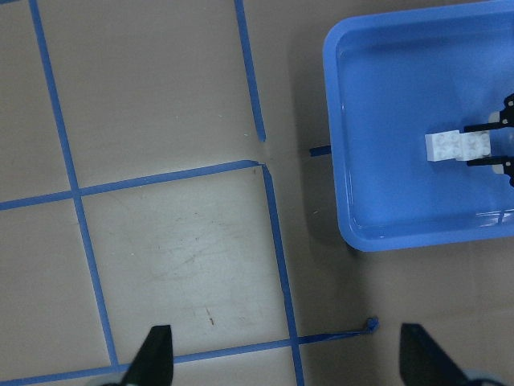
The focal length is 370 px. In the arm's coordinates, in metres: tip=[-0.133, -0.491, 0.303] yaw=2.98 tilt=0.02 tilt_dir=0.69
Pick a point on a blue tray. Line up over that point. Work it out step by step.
Blue tray: at (411, 74)
Where the gripper would land: (273, 209)
Error right in the picture ≈ 0.166 m
Error up in the picture ≈ 0.164 m
Picture right, in the arm's axes = (cos(yaw), sin(yaw)) = (cos(2.98), sin(2.98)) = (-0.987, 0.161)
Picture up, in the arm's axes = (-sin(yaw), cos(yaw)) = (-0.161, -0.987)
Move = error right × picture right + error up × picture up = 0.166 × (-0.987, 0.161) + 0.164 × (-0.161, -0.987) = (-0.190, -0.135) m
Target = tip + move = (-0.133, -0.491) + (-0.190, -0.135) = (-0.323, -0.626) m
Length of the move = √((-0.190)² + (-0.135)²) = 0.233 m
Lined up already (within 0.02 m)? 0.233 ≥ 0.02, so no
